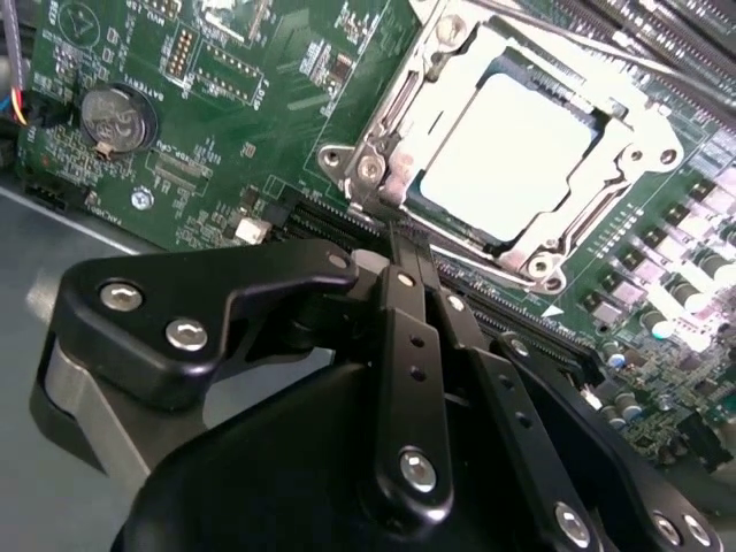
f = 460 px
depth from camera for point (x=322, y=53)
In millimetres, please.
Roughly 137 millimetres
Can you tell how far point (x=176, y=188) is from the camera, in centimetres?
Roughly 16.0 centimetres
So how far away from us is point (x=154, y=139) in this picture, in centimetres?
Roughly 15.2 centimetres
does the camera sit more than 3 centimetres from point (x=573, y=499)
Yes
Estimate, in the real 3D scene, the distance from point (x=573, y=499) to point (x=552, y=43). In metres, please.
Roughly 0.120 metres
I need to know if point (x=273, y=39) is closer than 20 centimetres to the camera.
Yes
